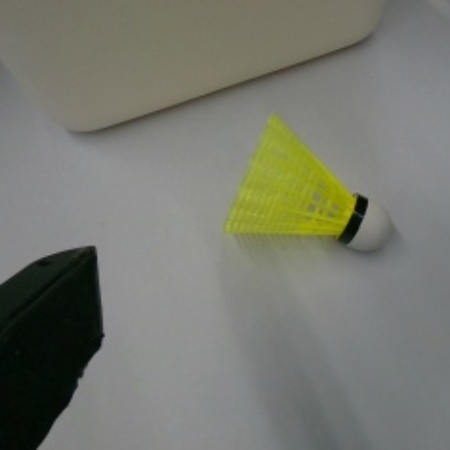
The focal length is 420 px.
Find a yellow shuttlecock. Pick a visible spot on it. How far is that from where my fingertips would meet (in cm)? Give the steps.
Where the fingertips would meet: at (293, 252), depth ≈ 11.2 cm
Yellow shuttlecock: at (292, 201), depth ≈ 20.5 cm
Forward = object depth - fingertip depth = 20.5 - 11.2 = 9.3 cm
Right of the fingertips ≈ 0.7 cm
Down from the fingertips ≈ -2.0 cm
Total distance = √(forward² + right² + down²) = √(9.3² + 0.7² + (-2.0)²) = 9.5 cm
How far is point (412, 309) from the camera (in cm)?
20.4
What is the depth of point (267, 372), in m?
0.19
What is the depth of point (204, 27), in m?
0.23
